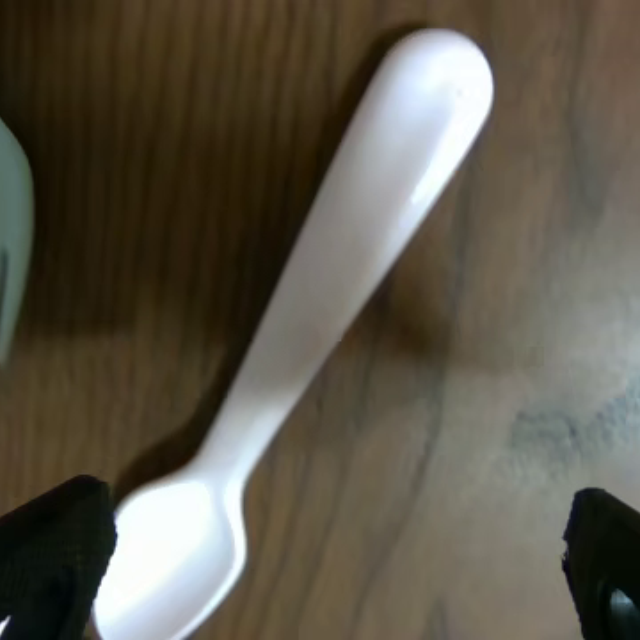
Question: To get to the spoon at (x=176, y=562), what vertical direction in the photo does the white handle at (x=425, y=104) need to move in?
Answer: down

Question: With the gripper held still, would the spoon at (x=176, y=562) need to move right to line up with it? Answer yes or no.
Answer: yes

Question: To narrow the gripper's gap from the white handle at (x=425, y=104), is a move to the left or to the right needed?
Answer: right

